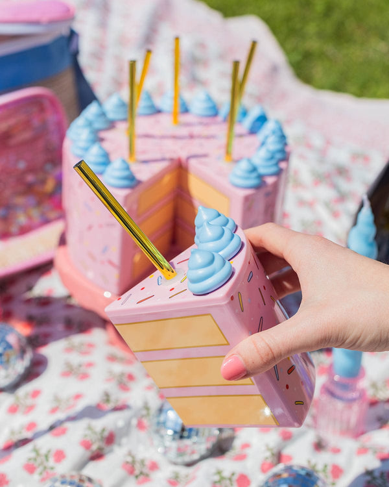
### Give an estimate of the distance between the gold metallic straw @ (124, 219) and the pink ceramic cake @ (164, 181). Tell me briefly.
Just about 0.285 m.

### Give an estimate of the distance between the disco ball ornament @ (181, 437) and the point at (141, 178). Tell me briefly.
Just about 0.231 m.

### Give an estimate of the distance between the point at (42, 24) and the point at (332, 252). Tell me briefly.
Just about 0.473 m.

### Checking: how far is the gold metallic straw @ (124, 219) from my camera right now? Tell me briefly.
Estimated at 0.554 m.

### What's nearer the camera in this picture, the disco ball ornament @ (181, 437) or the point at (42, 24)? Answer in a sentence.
That would be the disco ball ornament @ (181, 437).

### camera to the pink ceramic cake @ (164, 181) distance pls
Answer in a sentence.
The pink ceramic cake @ (164, 181) sits about 0.836 m away.

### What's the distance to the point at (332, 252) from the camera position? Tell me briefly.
0.582 m.

